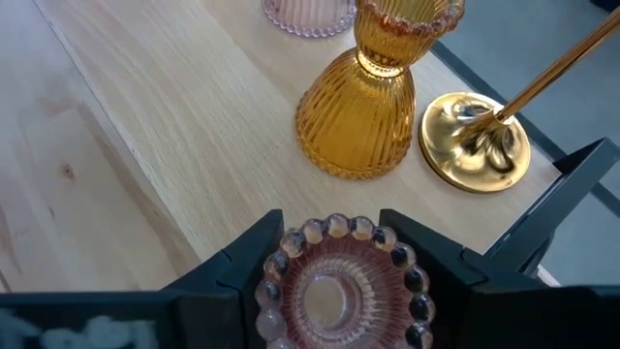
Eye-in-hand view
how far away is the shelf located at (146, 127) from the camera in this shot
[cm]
17.4 cm

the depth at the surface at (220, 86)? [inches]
7.4 in

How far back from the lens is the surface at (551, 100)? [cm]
148.6 cm

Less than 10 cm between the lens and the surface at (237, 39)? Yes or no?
no

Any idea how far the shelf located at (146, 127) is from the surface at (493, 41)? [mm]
1880 mm

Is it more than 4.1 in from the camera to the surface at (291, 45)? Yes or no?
yes

